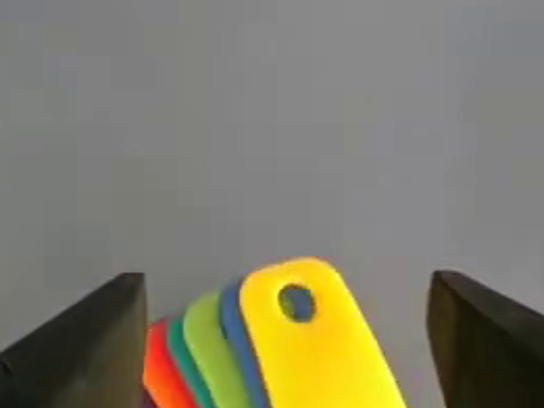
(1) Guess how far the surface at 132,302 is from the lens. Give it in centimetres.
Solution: ~9.4cm
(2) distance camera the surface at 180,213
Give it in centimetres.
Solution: ~20.9cm
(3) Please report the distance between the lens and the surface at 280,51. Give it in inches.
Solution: ~9.2in
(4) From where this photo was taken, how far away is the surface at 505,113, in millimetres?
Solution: ~271mm
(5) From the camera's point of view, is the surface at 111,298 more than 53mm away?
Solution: yes
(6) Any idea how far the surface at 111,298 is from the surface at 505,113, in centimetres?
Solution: ~21.6cm
